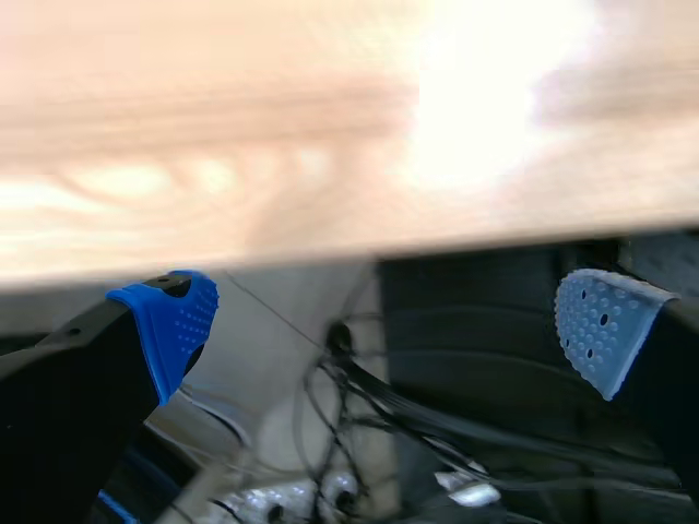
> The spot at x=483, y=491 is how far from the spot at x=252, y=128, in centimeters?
Roughly 32.3 cm.
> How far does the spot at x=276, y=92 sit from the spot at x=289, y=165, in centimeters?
Roughly 2.5 cm.
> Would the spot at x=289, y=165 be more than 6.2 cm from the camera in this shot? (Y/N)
Y.
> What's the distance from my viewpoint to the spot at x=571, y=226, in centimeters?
Roughly 14.1 cm.
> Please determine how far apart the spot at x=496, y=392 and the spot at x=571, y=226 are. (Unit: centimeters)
Roughly 26.1 cm.
